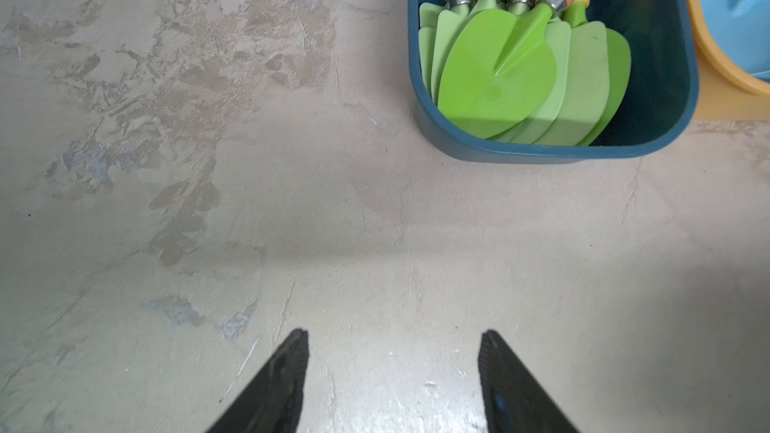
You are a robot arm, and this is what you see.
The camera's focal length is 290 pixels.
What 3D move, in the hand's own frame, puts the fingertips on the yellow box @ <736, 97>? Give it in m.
Right 0.206 m / up 0.049 m / forward 0.118 m
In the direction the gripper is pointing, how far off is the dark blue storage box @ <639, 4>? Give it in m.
Roughly 0.162 m
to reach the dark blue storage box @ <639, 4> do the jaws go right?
Yes
